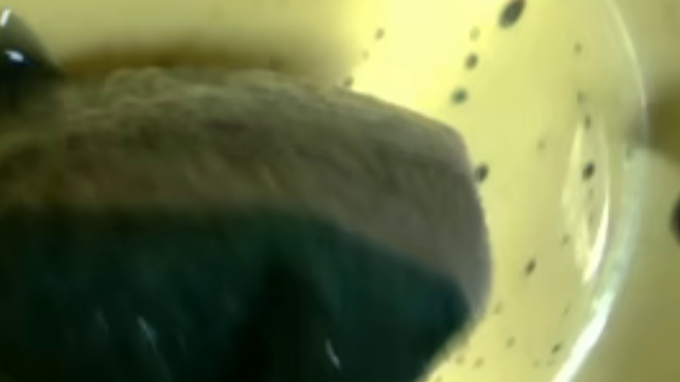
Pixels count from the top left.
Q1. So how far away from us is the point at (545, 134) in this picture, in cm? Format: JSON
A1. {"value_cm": 12}

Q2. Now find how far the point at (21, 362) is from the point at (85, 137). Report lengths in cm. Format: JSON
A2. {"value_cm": 2}

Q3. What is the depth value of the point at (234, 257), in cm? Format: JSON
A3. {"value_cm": 6}

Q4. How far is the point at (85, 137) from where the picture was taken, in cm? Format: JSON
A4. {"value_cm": 7}

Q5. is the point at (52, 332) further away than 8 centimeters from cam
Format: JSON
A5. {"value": false}

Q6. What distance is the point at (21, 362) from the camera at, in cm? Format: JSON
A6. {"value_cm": 6}

